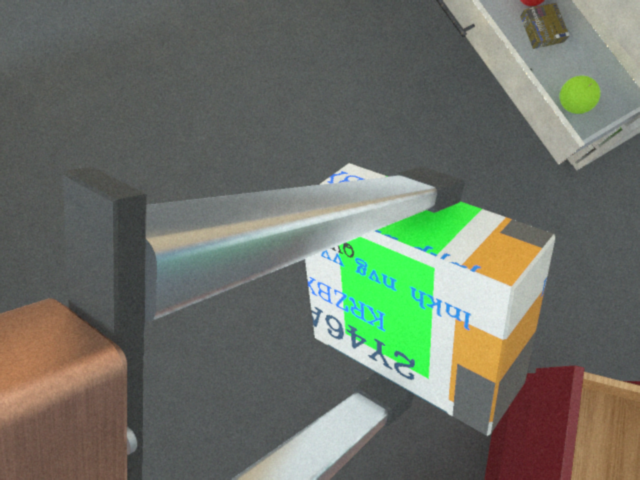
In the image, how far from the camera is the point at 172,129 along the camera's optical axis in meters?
1.391

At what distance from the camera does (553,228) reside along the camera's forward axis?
4.585 feet

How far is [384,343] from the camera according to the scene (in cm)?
21.2

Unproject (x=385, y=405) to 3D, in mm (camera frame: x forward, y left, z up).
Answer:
(208, -23, -59)

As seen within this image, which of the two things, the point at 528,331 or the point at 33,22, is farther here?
the point at 33,22

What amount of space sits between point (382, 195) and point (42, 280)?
4.251 ft

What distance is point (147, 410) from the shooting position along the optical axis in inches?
48.57

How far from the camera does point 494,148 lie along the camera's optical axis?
1.438 meters

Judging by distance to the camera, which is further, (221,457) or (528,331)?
(221,457)

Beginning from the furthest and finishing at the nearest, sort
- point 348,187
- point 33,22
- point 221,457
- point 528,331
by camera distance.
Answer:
point 33,22 > point 221,457 > point 528,331 > point 348,187

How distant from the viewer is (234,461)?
4.007ft

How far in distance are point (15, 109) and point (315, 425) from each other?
1.427 meters

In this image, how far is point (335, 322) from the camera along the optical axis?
0.741ft

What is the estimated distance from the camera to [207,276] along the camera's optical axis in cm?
10.6

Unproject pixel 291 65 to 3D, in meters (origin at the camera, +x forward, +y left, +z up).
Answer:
(1.454, 0.071, 0.433)

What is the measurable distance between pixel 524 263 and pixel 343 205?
0.061 m

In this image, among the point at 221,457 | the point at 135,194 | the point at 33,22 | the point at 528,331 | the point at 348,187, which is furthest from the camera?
the point at 33,22

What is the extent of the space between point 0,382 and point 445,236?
12.8 cm

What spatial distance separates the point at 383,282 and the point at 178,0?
4.834ft

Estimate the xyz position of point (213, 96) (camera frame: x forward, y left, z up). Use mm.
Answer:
(1419, 258, 348)

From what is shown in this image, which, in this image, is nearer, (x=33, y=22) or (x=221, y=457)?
(x=221, y=457)

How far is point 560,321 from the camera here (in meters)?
1.343

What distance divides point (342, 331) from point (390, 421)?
38mm
